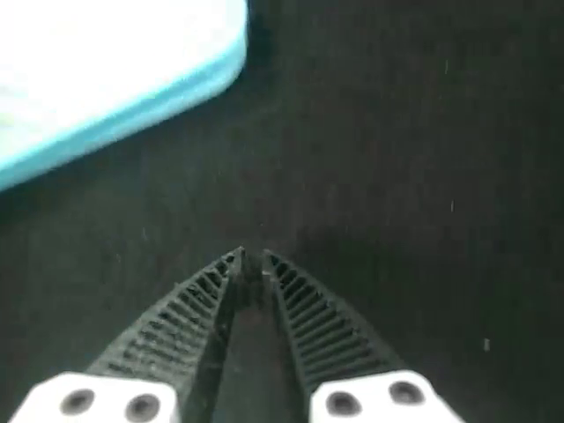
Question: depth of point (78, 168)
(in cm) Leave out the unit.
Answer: 16.2

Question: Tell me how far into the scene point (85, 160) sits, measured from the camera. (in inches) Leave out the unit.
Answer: 6.4

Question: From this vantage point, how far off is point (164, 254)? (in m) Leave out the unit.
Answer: 0.156

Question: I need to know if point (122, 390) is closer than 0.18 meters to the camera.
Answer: Yes

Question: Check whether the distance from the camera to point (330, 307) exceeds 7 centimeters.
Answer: Yes

